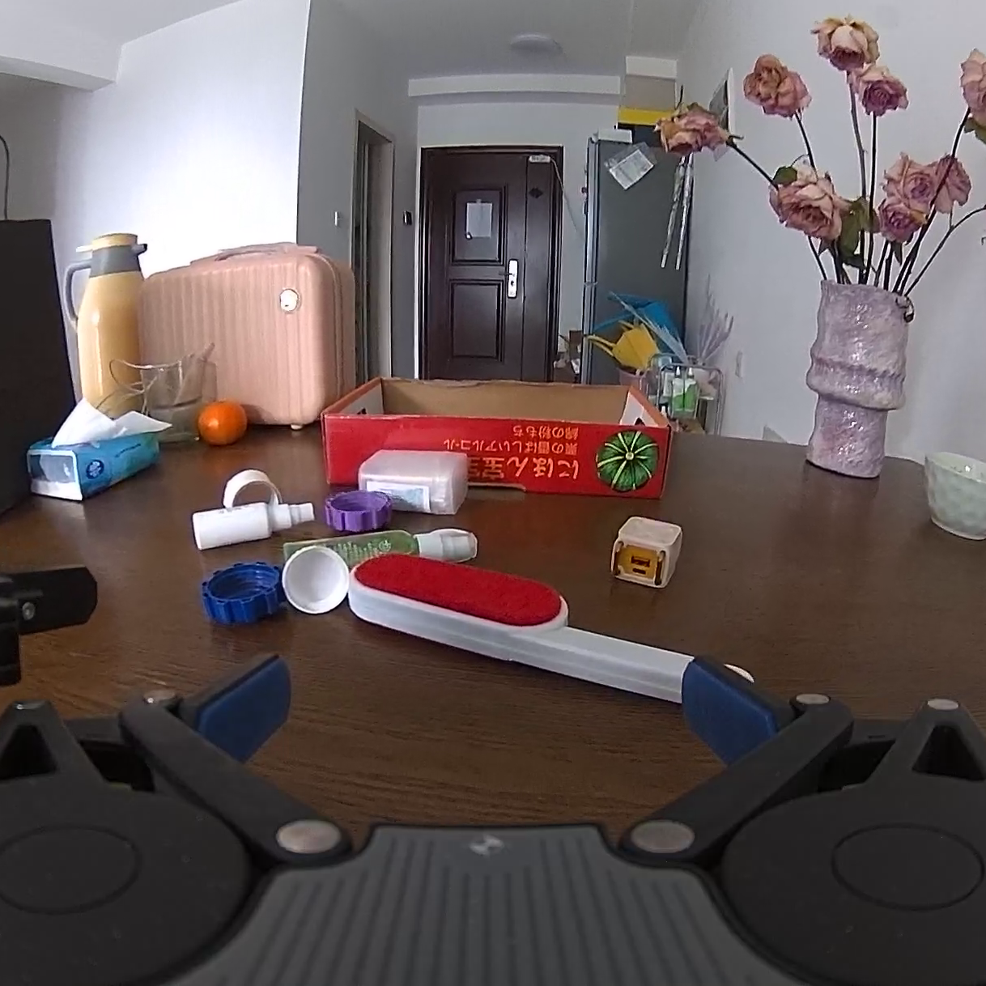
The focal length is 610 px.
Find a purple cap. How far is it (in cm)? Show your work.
Pixel: (349, 512)
Opposite edges: (324, 511), (390, 511)
Size in pixels = 390 - 324 = 66 px
Real size ≈ 5.3 cm
Distance from the camera = focal length * real size / size in pixels = 610 * 5.3 / 66 = 49.0 cm
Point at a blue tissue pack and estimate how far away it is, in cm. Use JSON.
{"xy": [70, 472], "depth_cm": 51.1}
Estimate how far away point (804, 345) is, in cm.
132.9
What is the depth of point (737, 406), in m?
1.926
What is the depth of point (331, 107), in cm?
274.3
